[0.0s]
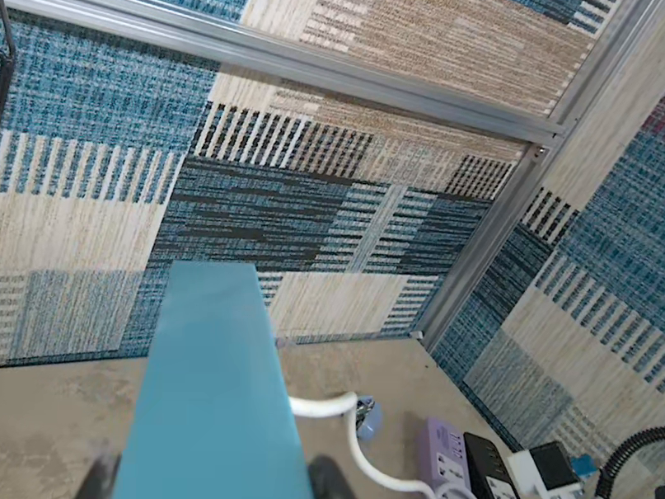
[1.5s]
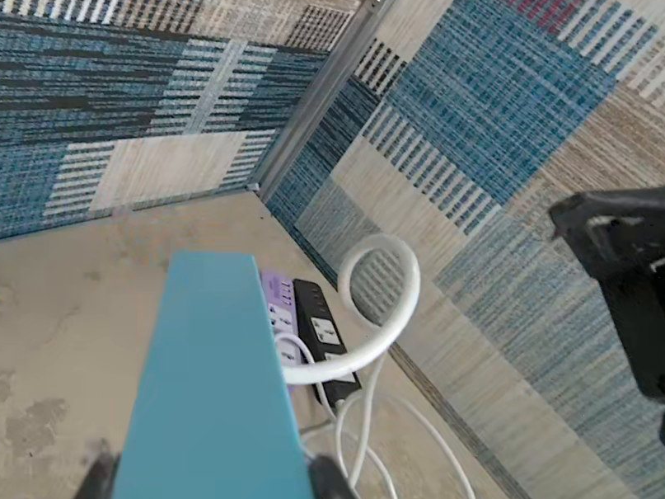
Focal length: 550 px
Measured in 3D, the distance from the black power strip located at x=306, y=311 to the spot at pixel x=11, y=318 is 36.3 cm.
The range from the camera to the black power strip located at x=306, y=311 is 73.8 cm.
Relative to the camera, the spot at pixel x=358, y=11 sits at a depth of 79.4 cm.
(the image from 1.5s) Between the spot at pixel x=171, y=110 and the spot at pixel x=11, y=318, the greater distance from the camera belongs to the spot at pixel x=171, y=110.
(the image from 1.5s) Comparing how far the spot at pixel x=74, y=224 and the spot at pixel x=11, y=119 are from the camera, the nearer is the spot at pixel x=11, y=119.
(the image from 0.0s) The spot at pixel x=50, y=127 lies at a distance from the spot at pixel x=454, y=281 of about 72.0 cm.
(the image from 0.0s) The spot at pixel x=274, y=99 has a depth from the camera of 55.8 cm.
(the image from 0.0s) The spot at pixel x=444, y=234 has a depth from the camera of 90.8 cm.
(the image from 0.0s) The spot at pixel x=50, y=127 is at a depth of 42.1 cm.
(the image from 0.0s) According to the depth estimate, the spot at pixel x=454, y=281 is 98.7 cm from the camera.
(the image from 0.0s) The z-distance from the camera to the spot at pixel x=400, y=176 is 75.4 cm.
